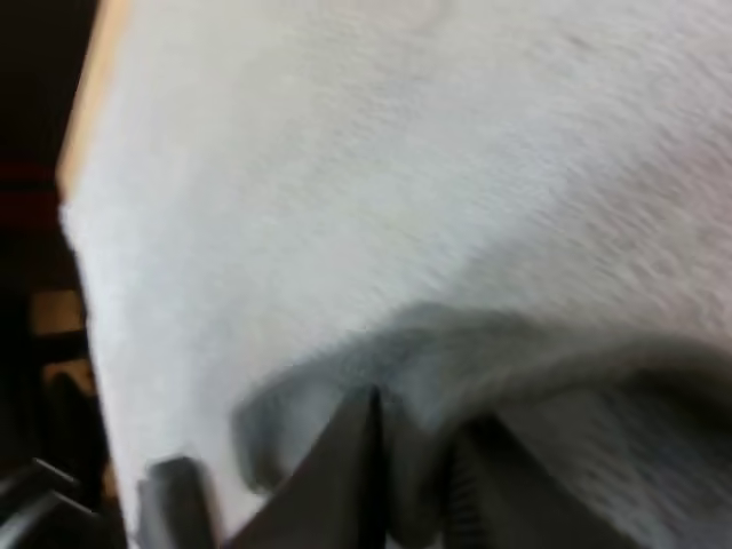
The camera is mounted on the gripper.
Of the white mat at (343,160) and the wooden table at (97,79), which has the smaller depth?
Answer: the white mat
how far away is point (142,286) from the camera in this shot
Answer: roughly 495 mm
I need the actual distance from the wooden table at (97,79) to the white mat at (343,160), not the on-screen one.
Answer: roughly 349 mm
Compute the depth of point (698,490) in camera coordinates.
Answer: roughly 161 mm
Distance of point (344,221) from the lens?
Answer: roughly 262 mm
Point (698,490) and point (133,484): distance?
Answer: roughly 517 mm
Point (615,172) — depth?
Answer: roughly 161 mm
